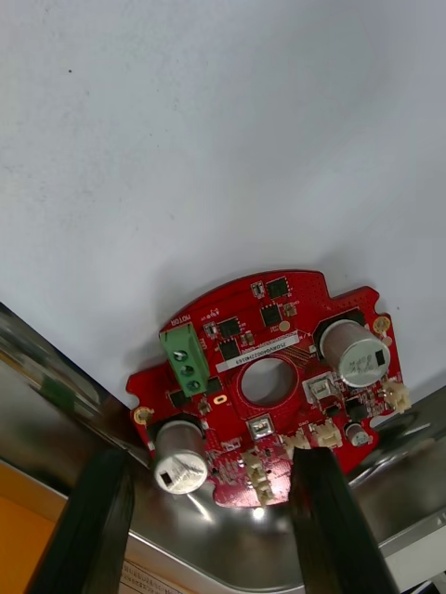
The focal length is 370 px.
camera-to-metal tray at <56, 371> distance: 11.5 centimetres.
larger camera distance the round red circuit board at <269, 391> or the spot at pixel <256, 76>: The round red circuit board at <269, 391>.
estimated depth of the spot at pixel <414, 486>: 13.9 centimetres.
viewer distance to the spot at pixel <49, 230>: 9.9 centimetres.
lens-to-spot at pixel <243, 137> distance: 9.6 centimetres.
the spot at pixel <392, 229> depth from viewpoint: 11.3 centimetres.
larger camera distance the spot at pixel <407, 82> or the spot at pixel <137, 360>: The spot at pixel <137, 360>.
